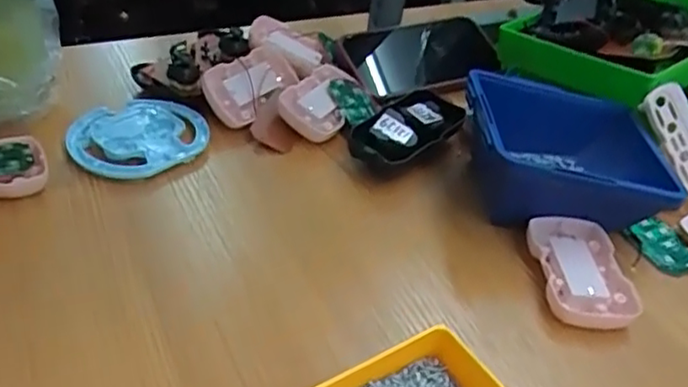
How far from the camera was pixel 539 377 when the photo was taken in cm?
37.9

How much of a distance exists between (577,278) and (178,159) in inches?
11.70

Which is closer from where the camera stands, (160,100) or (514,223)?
(514,223)

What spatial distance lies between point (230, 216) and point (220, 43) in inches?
7.46

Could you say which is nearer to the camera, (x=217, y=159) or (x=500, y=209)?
(x=500, y=209)

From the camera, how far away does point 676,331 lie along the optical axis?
408mm

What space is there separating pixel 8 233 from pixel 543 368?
36.0 centimetres

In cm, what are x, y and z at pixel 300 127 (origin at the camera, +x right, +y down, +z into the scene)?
(-3.6, -5.5, 52.7)

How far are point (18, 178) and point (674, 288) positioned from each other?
449 millimetres

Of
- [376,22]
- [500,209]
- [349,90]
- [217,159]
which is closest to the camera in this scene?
[500,209]

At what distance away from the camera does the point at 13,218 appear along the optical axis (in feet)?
1.436

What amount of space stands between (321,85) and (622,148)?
253 mm

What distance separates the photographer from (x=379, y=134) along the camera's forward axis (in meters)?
0.511

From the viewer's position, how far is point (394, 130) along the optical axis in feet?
1.697

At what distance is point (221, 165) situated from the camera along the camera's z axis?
0.501m

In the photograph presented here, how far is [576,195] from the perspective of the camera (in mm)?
437

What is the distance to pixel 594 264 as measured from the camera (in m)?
0.439

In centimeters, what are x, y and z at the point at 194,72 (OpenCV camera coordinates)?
(-12.7, -10.3, 54.0)

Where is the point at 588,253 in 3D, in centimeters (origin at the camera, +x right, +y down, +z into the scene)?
(16.7, 4.1, 44.7)

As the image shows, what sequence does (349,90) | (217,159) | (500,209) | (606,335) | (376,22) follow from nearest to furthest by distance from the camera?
1. (606,335)
2. (500,209)
3. (217,159)
4. (349,90)
5. (376,22)

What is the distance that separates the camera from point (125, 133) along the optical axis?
19.60 inches

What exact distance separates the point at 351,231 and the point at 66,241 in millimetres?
214

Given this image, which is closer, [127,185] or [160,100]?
[127,185]
